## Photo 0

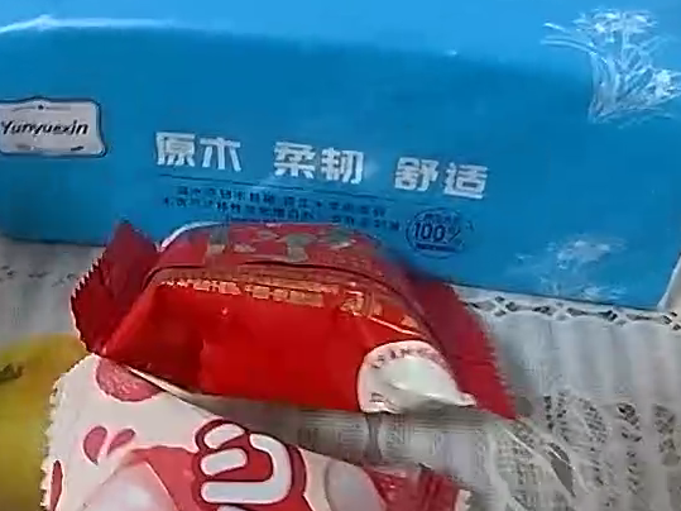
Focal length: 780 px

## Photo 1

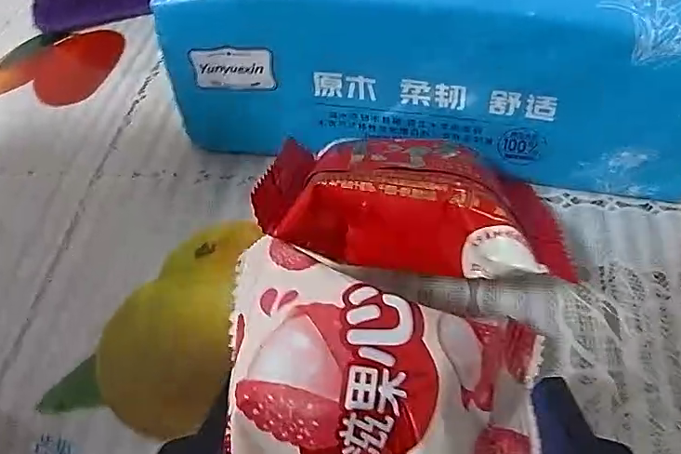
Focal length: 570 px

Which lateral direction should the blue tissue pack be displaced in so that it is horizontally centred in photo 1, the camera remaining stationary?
left
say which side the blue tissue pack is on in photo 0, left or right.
right
